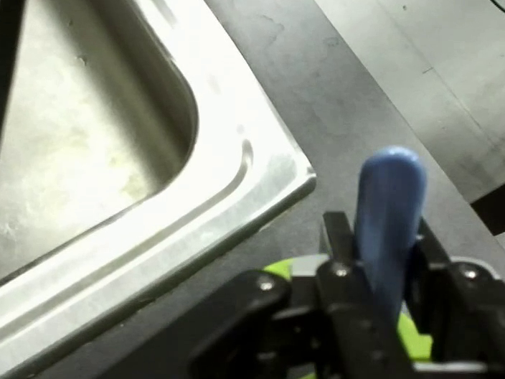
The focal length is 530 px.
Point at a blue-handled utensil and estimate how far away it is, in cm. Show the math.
Location: (390, 189)
Edge pixels: (355, 228), (416, 236)
Size in pixels = √((416 - 355)² + (236 - 228)²) = 62 px
Physical size ≈ 1.7 cm
Distance from the camera = focal length × physical size / size in pixels = 530 × 1.7 / 62 = 14.5 cm
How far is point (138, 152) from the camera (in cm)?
39.4
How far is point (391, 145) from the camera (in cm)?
29.2
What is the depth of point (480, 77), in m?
1.361
